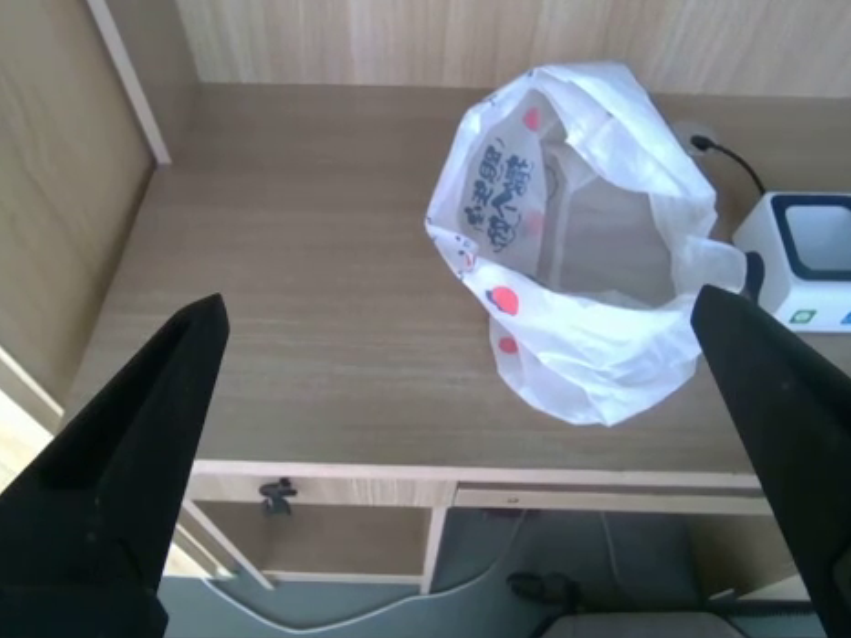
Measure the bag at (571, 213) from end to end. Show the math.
Real size ≈ 27.8 cm
Edge pixels: (506, 85), (665, 398)
Size in the image = √((665 - 506)² + (398 - 85)²) = 351 px
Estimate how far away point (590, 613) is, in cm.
103.9
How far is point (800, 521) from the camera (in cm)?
9.1
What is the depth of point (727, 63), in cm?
66.8
